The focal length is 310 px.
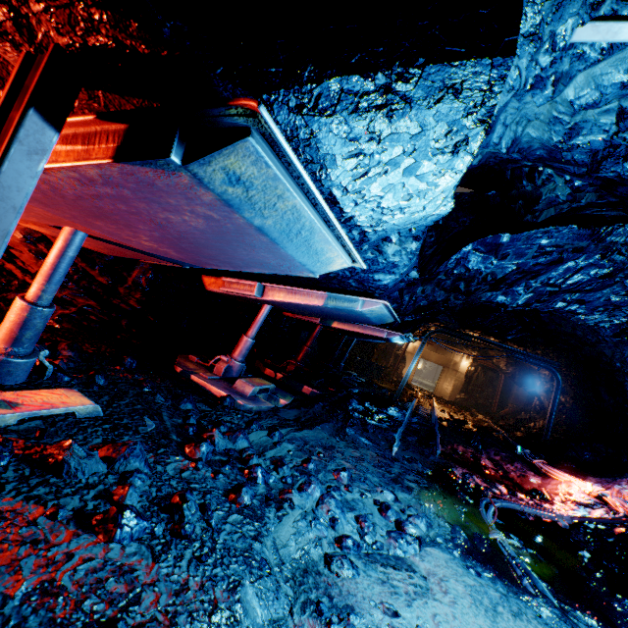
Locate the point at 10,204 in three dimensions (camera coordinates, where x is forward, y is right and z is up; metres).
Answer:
(1.17, -1.13, 0.41)

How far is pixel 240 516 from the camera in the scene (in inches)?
92.9

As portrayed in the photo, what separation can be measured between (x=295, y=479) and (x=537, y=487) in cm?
639

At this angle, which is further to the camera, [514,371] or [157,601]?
[514,371]

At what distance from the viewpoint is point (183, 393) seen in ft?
13.8

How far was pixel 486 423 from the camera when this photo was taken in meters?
14.7

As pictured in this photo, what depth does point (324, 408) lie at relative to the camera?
6.84m

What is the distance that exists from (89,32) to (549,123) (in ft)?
11.4

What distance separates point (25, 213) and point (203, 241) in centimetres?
138

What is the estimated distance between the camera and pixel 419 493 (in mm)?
4406

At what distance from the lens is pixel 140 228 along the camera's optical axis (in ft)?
7.00

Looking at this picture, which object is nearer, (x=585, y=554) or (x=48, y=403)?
(x=48, y=403)

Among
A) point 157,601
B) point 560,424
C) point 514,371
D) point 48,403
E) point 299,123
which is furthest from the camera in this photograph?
point 514,371

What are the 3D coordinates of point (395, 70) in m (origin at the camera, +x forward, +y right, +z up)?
(1.17, 0.31, 0.91)

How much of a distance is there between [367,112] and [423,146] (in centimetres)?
40

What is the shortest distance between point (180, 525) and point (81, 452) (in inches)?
32.2

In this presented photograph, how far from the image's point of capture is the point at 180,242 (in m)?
2.34

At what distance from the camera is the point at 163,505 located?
209 centimetres

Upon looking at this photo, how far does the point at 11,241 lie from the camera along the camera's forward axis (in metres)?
4.16

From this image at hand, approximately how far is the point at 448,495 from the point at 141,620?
481cm

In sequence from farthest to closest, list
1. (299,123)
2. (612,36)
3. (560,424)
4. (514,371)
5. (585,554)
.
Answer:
(514,371)
(560,424)
(585,554)
(612,36)
(299,123)

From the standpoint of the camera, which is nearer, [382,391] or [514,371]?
[382,391]

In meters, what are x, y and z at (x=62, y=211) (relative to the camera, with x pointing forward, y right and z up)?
(2.05, -1.65, 0.67)
